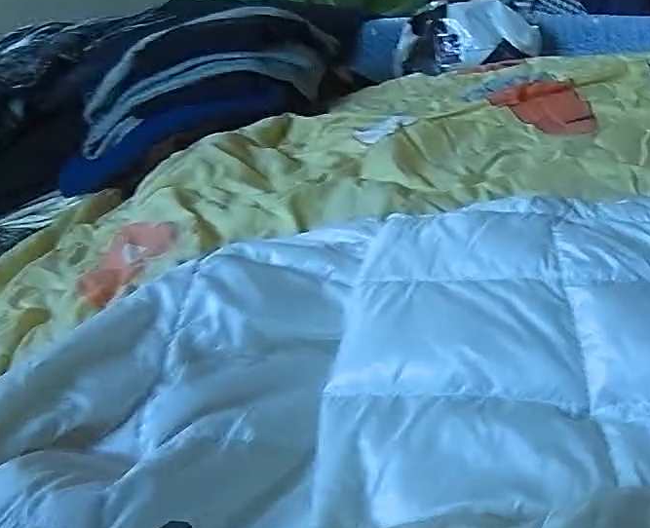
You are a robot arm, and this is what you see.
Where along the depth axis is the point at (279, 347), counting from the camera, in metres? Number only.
0.312
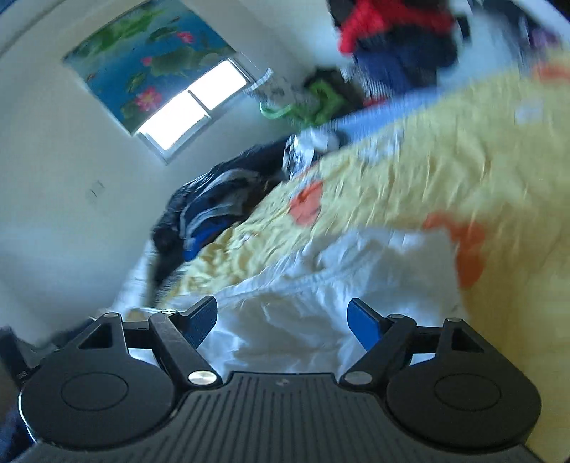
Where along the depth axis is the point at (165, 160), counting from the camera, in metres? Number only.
1.926
